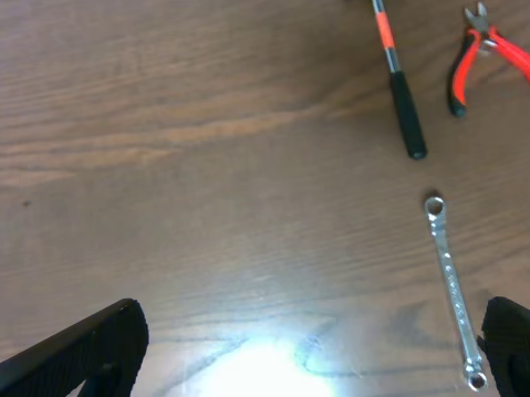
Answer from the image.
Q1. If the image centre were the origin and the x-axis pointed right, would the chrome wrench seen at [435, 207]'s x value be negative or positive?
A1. positive

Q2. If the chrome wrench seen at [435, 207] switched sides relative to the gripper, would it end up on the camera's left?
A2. yes

